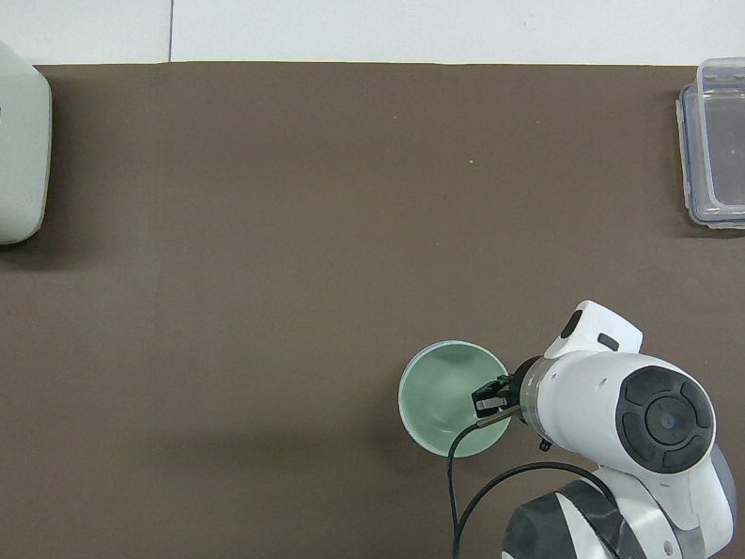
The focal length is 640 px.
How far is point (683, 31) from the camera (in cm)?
90.8
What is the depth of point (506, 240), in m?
0.88
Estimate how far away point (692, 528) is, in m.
0.46
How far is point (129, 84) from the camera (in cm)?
89.6
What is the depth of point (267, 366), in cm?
85.0
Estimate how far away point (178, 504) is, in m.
0.83
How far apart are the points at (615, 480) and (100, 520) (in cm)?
67.7
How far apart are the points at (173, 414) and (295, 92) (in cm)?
46.9
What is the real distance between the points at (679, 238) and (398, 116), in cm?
42.0
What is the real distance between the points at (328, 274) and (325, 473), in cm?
26.5
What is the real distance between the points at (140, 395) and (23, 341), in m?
0.17
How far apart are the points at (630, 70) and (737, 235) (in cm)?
27.1
